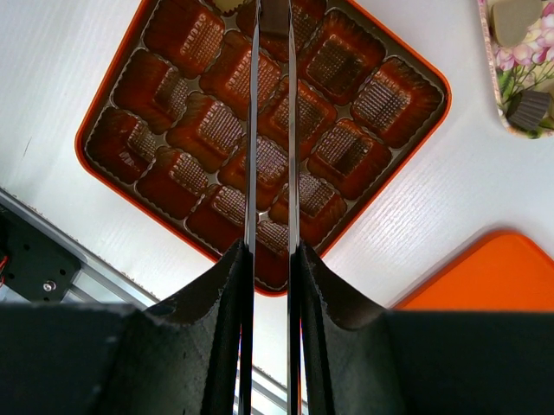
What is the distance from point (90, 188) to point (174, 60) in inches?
5.60

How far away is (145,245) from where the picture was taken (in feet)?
1.000

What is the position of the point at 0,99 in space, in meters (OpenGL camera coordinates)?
(-0.232, 0.090, -0.280)

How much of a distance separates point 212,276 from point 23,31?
286mm

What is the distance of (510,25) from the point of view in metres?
0.208

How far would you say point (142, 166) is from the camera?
0.260 metres

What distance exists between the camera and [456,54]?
230mm

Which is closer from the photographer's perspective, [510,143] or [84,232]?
[510,143]

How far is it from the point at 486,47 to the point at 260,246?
203mm

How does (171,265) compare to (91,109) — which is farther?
(171,265)

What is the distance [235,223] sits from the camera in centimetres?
26.7

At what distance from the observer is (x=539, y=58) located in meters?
0.222

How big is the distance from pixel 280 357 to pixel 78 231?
0.223 m

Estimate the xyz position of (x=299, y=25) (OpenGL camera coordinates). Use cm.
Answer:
(1.4, 11.8, -21.8)

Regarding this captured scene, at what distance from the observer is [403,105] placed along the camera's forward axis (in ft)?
0.766

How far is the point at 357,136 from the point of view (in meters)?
0.244

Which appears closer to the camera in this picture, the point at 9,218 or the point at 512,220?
the point at 512,220
